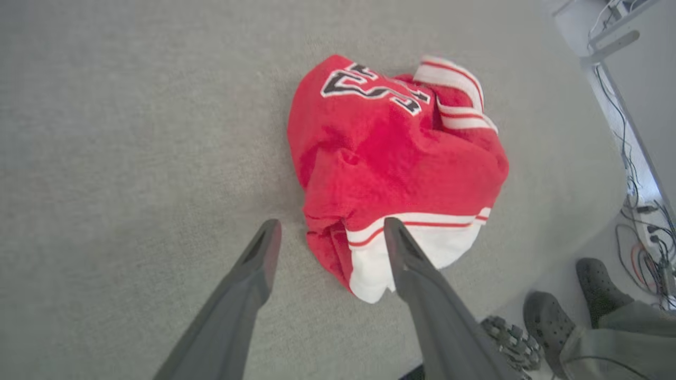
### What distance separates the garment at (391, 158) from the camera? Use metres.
The camera is 0.177m from the garment at (391, 158).

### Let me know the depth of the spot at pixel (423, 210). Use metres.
I'd estimate 0.196m.

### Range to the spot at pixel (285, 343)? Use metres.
Somewhere near 0.208m.

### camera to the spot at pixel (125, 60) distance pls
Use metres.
Roughly 0.203m.

